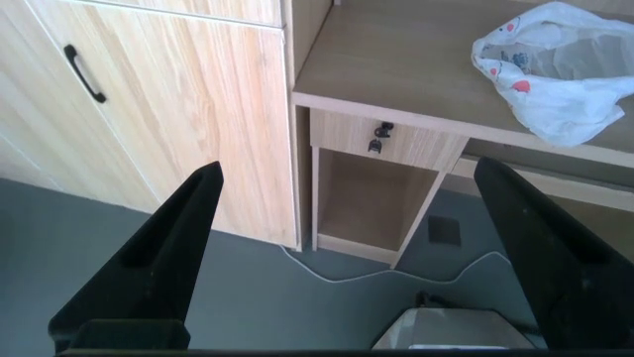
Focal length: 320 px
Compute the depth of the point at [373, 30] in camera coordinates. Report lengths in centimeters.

Roughly 70.1 cm.

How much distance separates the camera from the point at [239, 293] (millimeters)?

Roughly 1047 mm.

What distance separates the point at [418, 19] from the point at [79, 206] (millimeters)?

Roughly 1302 mm.

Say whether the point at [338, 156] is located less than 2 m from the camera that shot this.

Yes.

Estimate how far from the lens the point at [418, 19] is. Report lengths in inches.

Roughly 29.0 in.

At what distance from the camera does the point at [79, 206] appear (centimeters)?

Roughly 121.9 cm.

